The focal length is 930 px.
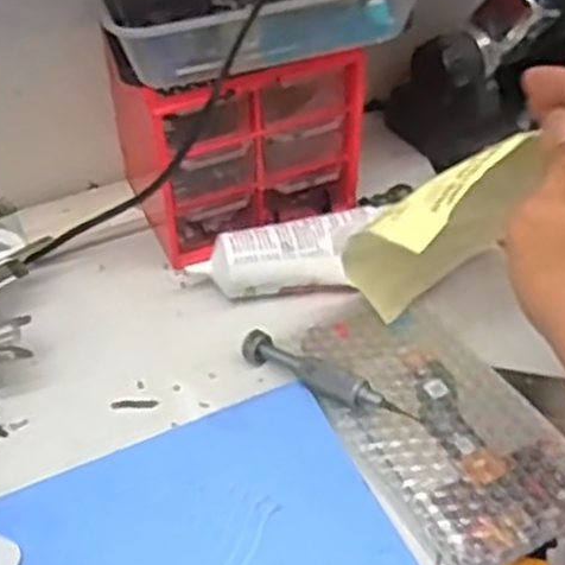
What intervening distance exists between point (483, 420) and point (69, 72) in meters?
0.321

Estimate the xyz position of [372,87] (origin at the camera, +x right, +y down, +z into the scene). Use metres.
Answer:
(0.064, -0.140, 0.674)

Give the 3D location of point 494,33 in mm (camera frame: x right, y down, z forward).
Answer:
(124, -145, 555)

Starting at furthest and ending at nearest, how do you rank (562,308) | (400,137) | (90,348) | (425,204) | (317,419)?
(400,137), (90,348), (317,419), (425,204), (562,308)

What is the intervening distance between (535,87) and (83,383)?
0.278 metres

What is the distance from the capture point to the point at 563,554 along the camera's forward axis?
426mm

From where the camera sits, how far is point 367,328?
20.39 inches

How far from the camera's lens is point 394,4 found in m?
0.492

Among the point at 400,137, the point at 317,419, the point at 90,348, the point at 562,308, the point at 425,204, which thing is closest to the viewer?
the point at 562,308

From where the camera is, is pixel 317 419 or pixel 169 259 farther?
pixel 169 259

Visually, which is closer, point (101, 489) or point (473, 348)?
point (101, 489)

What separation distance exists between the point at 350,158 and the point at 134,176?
14.4 centimetres

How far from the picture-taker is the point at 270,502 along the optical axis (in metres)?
0.443

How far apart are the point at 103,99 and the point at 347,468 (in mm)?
284

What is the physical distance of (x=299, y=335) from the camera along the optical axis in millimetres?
523

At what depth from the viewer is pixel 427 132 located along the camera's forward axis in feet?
2.042

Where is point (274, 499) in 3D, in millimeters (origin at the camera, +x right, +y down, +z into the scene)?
(-4, 104, 444)

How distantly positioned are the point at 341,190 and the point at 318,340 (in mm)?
110

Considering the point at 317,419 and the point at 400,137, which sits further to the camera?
the point at 400,137

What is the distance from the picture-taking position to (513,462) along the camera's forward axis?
0.449 m

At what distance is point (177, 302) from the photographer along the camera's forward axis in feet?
1.794

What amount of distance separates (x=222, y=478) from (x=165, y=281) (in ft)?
0.489

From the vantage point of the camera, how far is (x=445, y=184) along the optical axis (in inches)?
16.80
